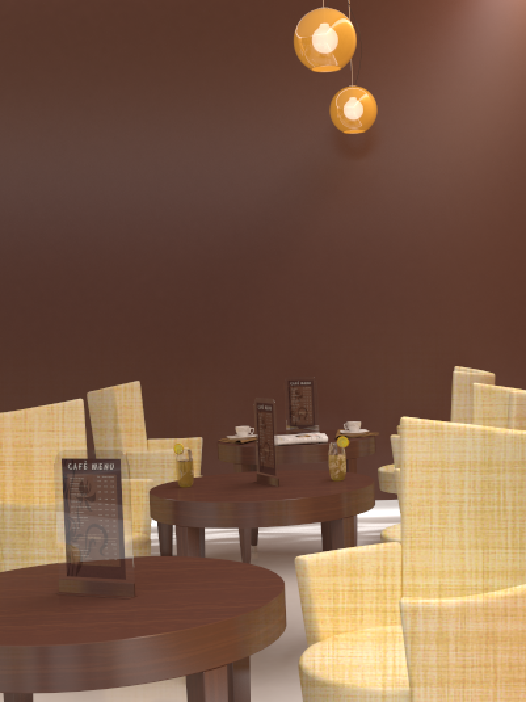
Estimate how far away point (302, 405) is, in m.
6.44
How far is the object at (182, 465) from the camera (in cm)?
454.4
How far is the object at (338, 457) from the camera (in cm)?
454.8
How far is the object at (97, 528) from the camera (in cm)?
269.6
